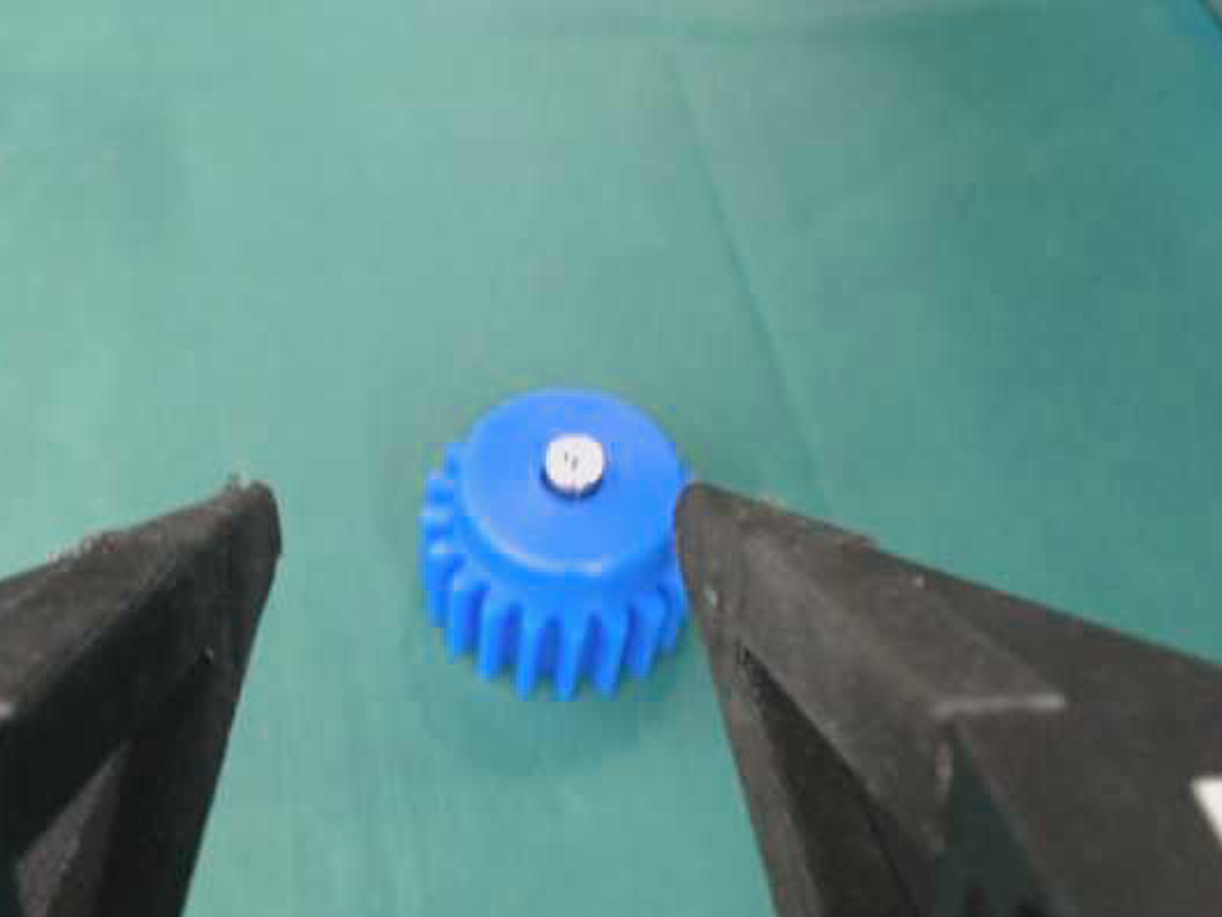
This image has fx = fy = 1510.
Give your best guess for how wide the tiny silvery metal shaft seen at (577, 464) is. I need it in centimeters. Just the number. 1.3
